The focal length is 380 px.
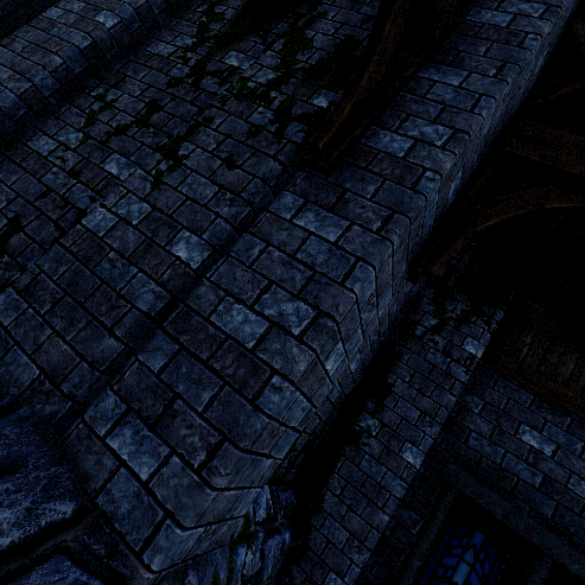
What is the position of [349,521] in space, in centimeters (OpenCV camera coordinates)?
(63, 243, 415)

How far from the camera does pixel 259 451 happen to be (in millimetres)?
1998

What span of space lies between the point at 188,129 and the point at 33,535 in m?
2.52

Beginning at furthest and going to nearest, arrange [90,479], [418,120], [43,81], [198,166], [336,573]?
[336,573] → [43,81] → [198,166] → [418,120] → [90,479]

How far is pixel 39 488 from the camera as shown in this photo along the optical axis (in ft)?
6.02

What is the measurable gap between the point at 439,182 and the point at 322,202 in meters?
0.73

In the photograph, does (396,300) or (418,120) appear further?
(396,300)

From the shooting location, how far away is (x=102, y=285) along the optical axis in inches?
93.9

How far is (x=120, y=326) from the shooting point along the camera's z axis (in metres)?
2.23

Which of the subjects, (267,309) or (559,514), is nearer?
(267,309)

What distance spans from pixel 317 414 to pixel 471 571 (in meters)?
2.55

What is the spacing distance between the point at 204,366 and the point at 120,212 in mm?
1306

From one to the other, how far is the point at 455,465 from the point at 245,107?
426cm

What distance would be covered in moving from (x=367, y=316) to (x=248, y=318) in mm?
788

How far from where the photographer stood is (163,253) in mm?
2390

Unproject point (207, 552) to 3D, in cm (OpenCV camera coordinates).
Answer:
(-44, 137, 214)

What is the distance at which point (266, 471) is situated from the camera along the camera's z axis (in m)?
2.30

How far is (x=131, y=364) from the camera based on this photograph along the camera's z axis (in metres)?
2.11

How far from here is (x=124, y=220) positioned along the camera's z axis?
2588mm

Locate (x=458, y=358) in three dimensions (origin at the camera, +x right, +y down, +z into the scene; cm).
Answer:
(206, 81, 457)

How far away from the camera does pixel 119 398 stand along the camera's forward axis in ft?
6.69

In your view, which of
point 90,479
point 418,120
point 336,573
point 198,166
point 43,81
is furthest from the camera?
point 336,573

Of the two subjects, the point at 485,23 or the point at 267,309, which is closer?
the point at 267,309
